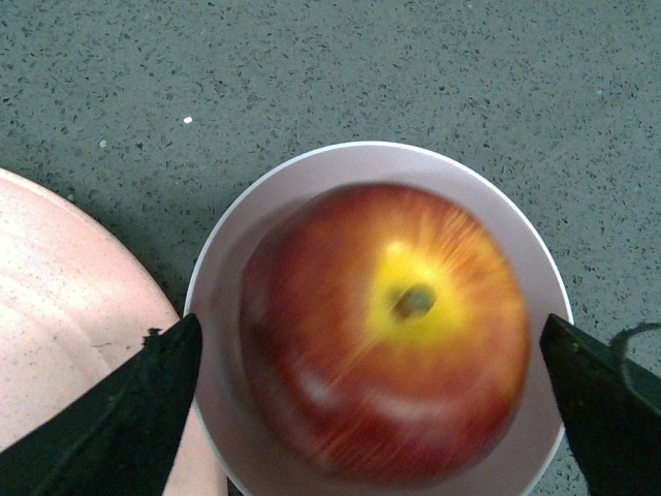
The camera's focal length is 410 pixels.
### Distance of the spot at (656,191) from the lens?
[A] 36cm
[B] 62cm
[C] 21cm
[C]

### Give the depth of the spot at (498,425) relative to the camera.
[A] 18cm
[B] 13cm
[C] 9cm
[C]

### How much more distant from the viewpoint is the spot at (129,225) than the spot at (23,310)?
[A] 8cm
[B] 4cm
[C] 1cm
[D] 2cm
[D]

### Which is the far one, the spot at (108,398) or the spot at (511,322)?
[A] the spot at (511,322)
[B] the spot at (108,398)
[A]

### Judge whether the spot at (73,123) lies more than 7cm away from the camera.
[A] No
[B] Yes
[B]

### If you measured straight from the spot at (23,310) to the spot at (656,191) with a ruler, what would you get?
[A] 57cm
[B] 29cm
[B]

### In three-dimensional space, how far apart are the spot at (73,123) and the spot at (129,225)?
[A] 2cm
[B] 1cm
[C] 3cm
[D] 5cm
[D]

